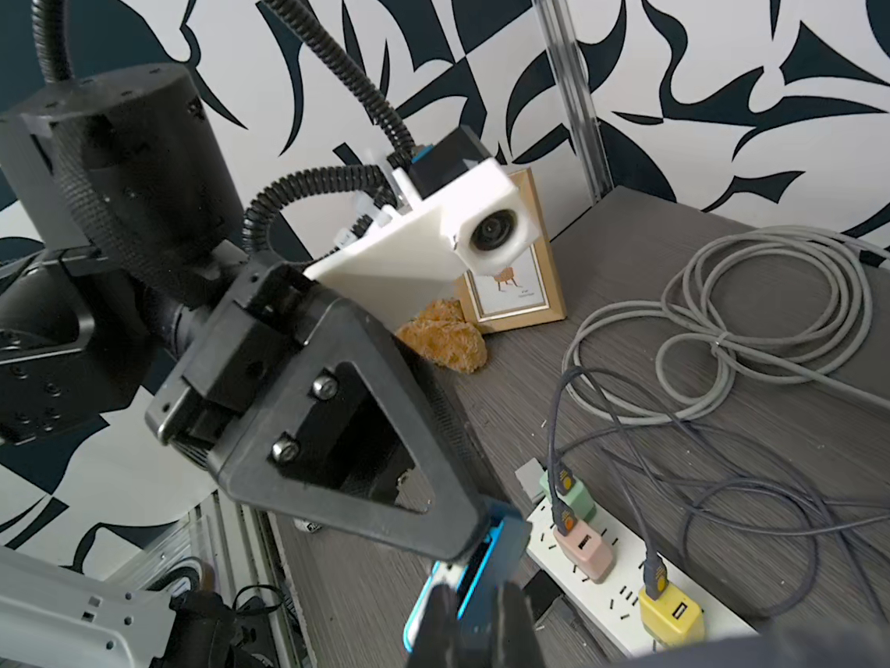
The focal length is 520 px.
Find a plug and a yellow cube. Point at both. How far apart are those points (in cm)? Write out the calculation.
Plug: at (582, 543), depth ≈ 43.8 cm
Yellow cube: at (671, 614), depth ≈ 36.2 cm
Gap across the image ≈ 4.9 cm
Depth gap = 43.8 - 36.2 = 7.6 cm
Total distance = √(gap across the image² + depth gap²) = √(4.9² + 7.6²) = 9.0 cm
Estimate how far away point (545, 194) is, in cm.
87.3
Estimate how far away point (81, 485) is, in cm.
66.7
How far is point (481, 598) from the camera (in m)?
0.141
